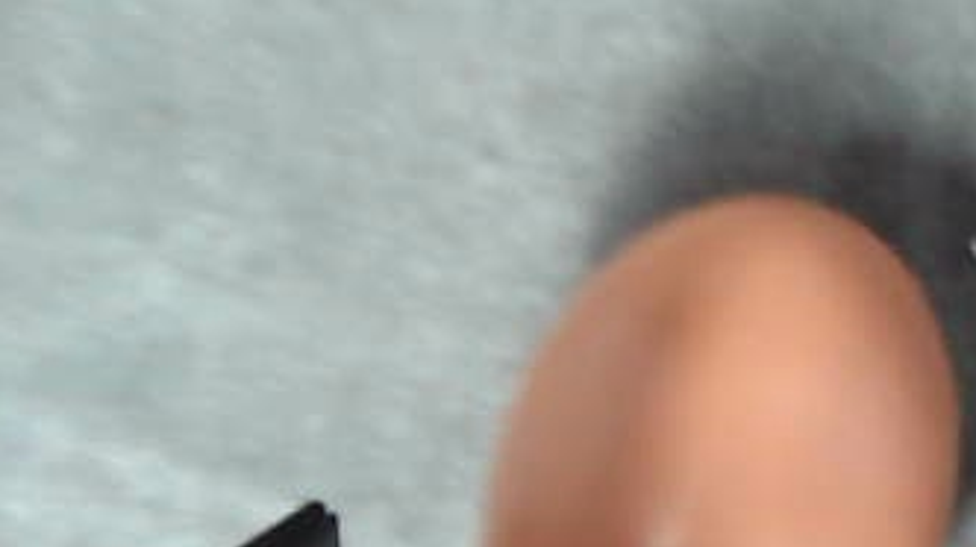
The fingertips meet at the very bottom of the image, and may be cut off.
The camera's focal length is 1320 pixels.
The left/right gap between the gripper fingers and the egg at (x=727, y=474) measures 0.3 centimeters right.
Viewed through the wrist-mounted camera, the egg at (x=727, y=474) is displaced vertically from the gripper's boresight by 1.2 centimeters up.
